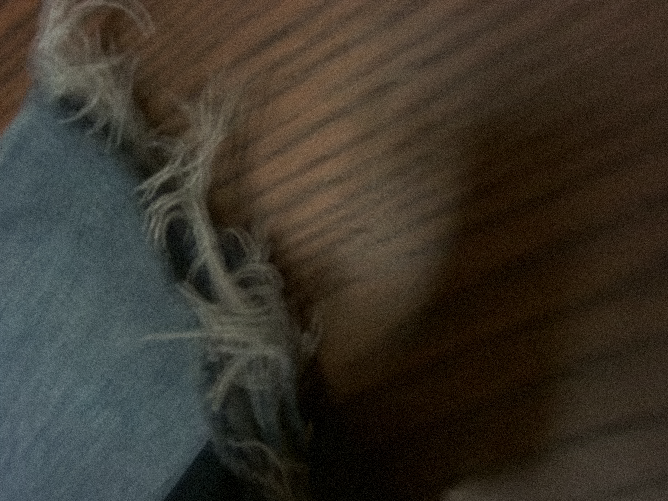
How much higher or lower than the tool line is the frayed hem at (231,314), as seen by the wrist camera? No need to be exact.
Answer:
up: 2 cm
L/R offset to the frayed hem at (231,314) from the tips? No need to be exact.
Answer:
left: 1 cm
